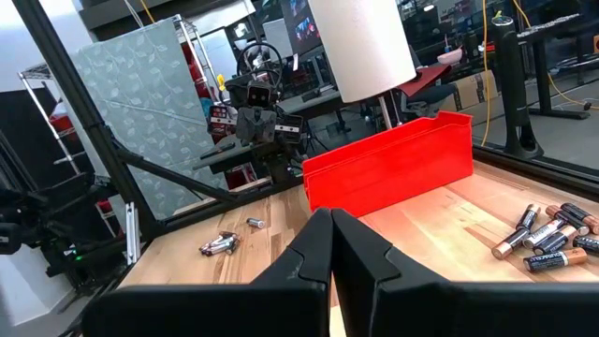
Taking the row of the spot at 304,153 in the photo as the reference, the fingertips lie below it.
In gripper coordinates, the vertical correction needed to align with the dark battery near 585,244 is 11.3cm down.
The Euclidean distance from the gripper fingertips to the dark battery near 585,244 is 31.9cm.
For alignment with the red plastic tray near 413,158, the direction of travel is right.
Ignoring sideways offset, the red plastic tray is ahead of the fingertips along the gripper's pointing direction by 37.2cm.
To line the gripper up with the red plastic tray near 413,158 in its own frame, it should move 16.0cm right and 9.8cm down.
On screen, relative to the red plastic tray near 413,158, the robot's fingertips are lower.
